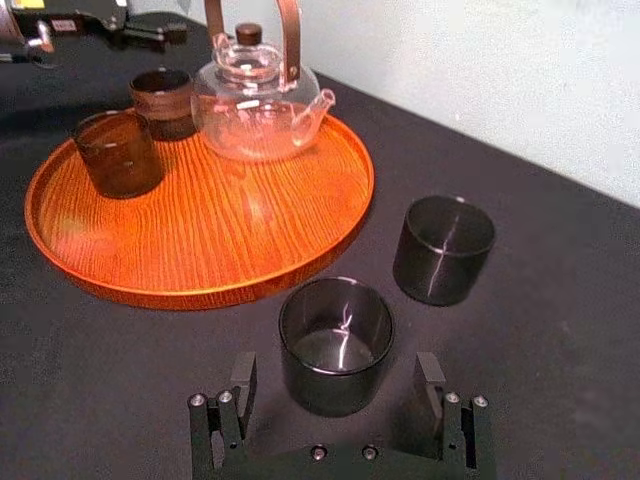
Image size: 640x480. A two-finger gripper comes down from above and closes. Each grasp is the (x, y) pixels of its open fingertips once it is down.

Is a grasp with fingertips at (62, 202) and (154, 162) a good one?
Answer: No

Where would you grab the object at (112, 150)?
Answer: [[72, 167], [166, 144]]

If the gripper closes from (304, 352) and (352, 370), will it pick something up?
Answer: No

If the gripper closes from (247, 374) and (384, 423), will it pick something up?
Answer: No

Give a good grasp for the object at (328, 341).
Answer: [[264, 337], [406, 352]]

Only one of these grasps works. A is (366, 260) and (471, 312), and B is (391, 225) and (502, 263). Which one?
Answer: B

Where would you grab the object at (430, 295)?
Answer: [[388, 233], [499, 268]]

